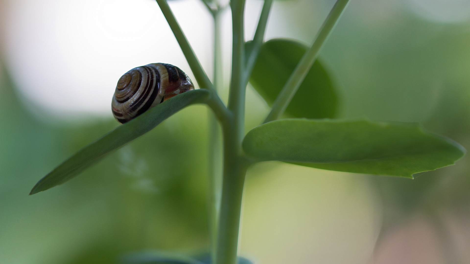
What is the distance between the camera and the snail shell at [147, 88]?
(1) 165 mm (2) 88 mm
2
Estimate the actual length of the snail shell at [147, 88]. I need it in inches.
0.7 in
